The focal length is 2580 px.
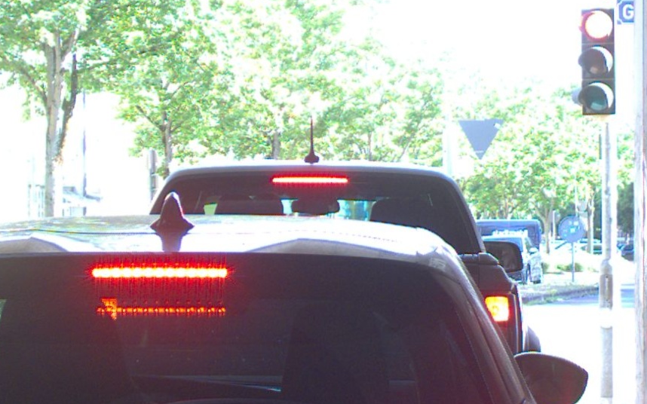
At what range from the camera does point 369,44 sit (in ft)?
256

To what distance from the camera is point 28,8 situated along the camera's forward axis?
54.9 m

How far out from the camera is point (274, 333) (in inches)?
187

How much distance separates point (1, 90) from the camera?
204 feet

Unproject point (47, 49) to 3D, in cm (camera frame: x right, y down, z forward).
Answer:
(-679, -373, 6390)

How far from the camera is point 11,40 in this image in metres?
54.6

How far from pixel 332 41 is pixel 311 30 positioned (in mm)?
13379

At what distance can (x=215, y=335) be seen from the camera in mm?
4781

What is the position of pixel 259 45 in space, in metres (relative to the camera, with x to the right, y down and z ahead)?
(-1.52, -3.68, 61.52)

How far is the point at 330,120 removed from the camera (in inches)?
3125

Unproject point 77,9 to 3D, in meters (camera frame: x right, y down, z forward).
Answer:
(-5.13, -3.99, 54.14)

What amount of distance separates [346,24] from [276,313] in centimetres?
7265

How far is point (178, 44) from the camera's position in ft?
201

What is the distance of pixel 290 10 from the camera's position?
66335mm
